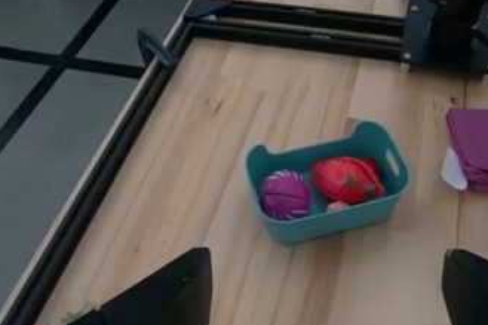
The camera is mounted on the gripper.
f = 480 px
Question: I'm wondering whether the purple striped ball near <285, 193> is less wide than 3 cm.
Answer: no

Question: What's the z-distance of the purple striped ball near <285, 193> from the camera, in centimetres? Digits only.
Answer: 47.9

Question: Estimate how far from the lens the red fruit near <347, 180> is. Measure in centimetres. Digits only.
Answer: 48.6

